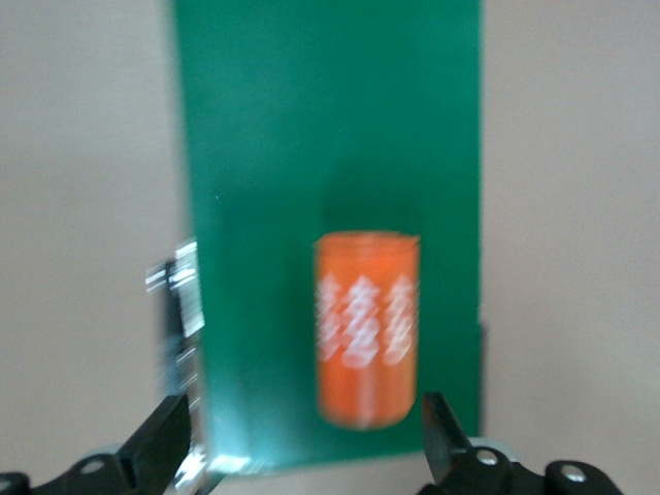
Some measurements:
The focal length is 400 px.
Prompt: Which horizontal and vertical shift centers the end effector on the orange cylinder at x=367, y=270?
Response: 0.9 inches to the right and 2.2 inches up, then it's aligned.

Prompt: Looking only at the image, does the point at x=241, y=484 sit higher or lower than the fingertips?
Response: In the image, the point at x=241, y=484 appears lower than the fingertips.

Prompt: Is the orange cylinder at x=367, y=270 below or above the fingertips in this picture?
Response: In the picture, the orange cylinder at x=367, y=270 is above the fingertips.

